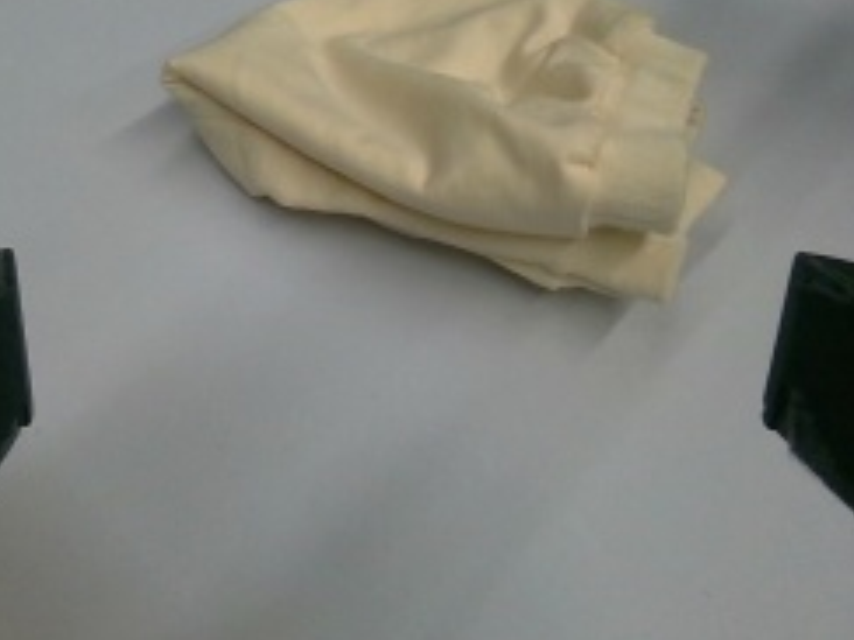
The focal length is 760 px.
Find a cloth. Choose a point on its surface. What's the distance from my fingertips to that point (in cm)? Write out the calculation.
Where the fingertips would meet: pixel (393, 278), depth ≈ 11.4 cm
Cloth: pixel (446, 99), depth ≈ 26.8 cm
Ahead = object depth - fingertip depth = 26.8 - 11.4 = 15.4 cm
Right of the fingertips ≈ 3.2 cm
Down from the fingertips ≈ -5.3 cm
Distance = √(ahead² + right² + down²) = √(15.4² + 3.2² + (-5.3)²) = 16.6 cm
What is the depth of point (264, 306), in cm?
27.8
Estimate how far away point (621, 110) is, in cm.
26.3
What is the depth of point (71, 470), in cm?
23.4
